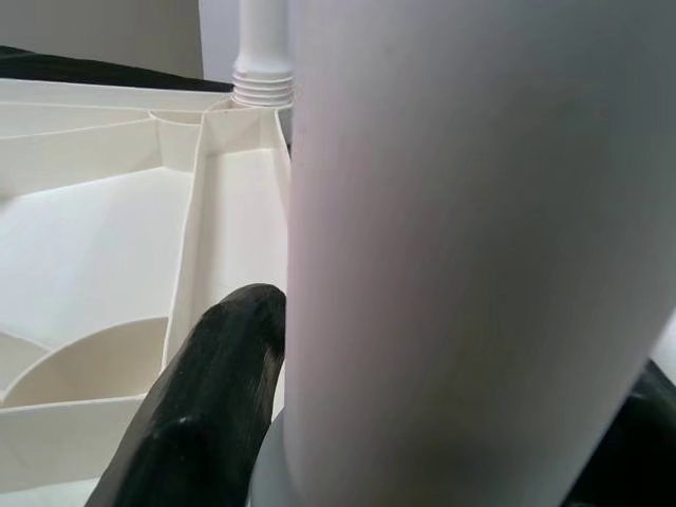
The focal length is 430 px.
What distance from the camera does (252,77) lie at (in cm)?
36.3

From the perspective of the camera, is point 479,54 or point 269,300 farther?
point 269,300

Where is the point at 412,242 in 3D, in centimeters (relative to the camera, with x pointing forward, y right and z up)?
(5.2, 0.9, 0.1)

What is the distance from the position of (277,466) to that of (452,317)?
38 millimetres

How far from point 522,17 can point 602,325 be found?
0.041 metres

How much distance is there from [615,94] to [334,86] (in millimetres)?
31

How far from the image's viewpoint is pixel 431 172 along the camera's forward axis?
49 millimetres

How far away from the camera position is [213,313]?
0.075 m

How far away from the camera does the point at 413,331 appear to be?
57 millimetres

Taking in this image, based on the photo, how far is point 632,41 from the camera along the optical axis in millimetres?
42

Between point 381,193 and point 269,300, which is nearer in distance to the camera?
point 381,193

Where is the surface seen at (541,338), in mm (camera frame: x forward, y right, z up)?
(57, 27, -12)

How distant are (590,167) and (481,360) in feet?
0.091

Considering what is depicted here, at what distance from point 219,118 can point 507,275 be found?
33.7 cm

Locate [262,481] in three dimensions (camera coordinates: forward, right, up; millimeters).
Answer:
(65, -12, -36)

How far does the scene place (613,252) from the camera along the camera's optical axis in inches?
2.05

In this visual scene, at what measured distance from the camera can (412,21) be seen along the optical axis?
4.5 cm

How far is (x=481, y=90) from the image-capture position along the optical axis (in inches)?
1.76

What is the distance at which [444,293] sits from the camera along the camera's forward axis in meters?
0.053

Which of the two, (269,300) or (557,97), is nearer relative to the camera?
(557,97)

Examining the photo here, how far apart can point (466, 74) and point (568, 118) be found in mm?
12
